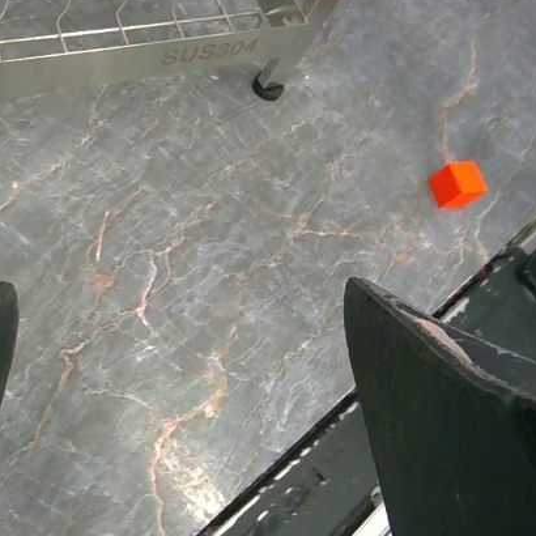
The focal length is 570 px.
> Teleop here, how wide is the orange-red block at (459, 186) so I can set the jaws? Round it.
Around 3 cm.
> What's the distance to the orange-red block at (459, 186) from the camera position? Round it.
Around 40 cm.
